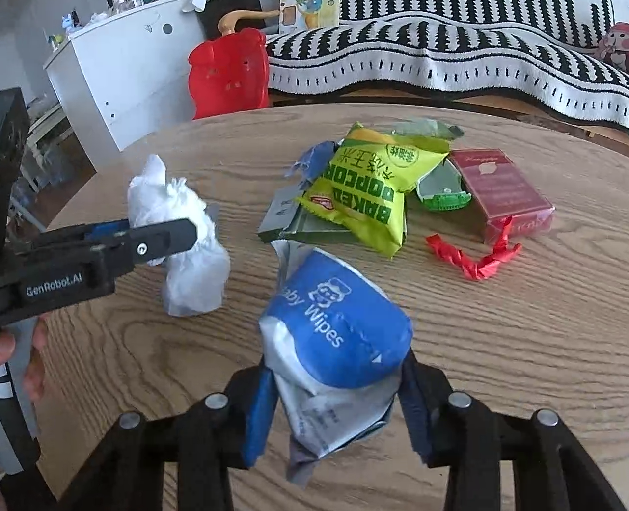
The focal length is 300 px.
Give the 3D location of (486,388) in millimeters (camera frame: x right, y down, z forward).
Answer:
(88, 68, 126)

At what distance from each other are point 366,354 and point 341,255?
0.115 metres

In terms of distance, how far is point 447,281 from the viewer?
0.173 m

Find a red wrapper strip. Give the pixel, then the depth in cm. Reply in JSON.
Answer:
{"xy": [480, 269], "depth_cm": 16.2}

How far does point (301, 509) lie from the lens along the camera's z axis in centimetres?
10.7

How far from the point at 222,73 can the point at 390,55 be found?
1.833 ft

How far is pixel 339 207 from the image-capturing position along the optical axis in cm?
19.0

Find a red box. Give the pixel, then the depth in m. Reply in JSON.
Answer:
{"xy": [504, 195], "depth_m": 0.177}

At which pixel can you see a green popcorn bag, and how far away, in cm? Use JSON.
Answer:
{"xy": [376, 185], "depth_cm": 16.9}

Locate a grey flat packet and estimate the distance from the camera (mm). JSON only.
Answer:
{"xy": [283, 215], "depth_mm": 224}

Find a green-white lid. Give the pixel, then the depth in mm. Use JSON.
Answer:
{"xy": [443, 190], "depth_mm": 187}

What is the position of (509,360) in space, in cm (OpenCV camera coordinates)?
(10.6, 5.6, 13.1)

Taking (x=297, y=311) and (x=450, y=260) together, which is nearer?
(x=297, y=311)

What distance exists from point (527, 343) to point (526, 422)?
0.093 m

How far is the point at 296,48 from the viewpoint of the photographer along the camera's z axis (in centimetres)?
81.6

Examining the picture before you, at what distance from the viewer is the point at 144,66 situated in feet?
3.317

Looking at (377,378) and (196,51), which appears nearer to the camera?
(377,378)

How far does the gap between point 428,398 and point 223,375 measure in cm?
12.8

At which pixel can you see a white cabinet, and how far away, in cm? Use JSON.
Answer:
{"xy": [131, 63], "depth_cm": 94.0}

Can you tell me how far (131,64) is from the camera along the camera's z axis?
0.945 meters

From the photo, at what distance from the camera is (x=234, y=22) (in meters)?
0.878

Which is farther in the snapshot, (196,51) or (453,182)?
(196,51)

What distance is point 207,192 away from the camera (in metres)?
0.299
